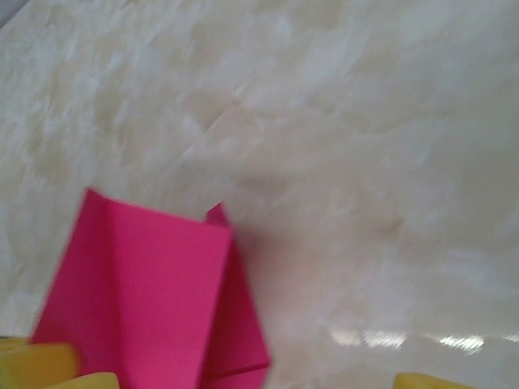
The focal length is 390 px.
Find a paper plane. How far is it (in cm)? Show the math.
Location: (149, 319)
Edge pixels: (36, 326), (268, 355)
Apparent span = √((268 − 36)² + (355 − 326)²) = 234 px
Physical span ≈ 11.1 cm
Depth = focal length × physical span ÷ apparent span = 390 × 11.1 ÷ 234 = 18.5 cm
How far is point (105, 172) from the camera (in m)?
0.319
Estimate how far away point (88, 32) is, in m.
0.364
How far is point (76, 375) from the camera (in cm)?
17.3
